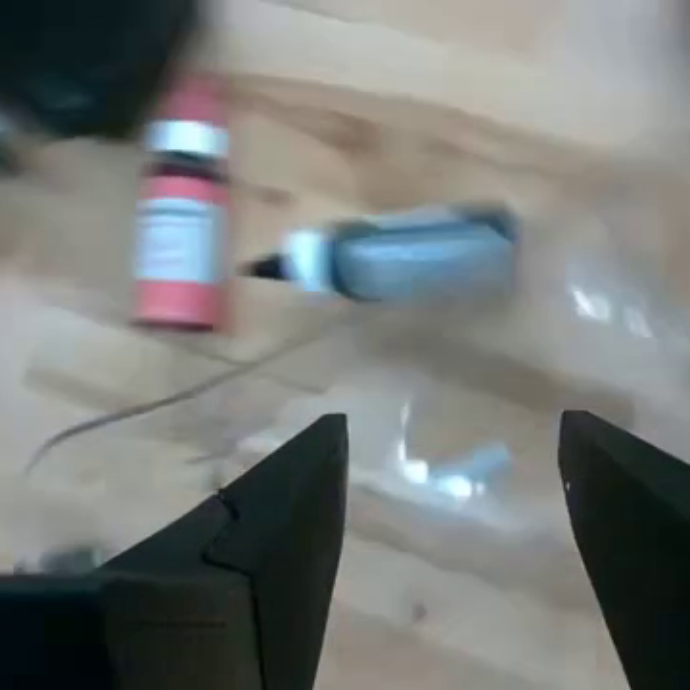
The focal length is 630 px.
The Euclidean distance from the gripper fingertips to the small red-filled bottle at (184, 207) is 21.9 cm.
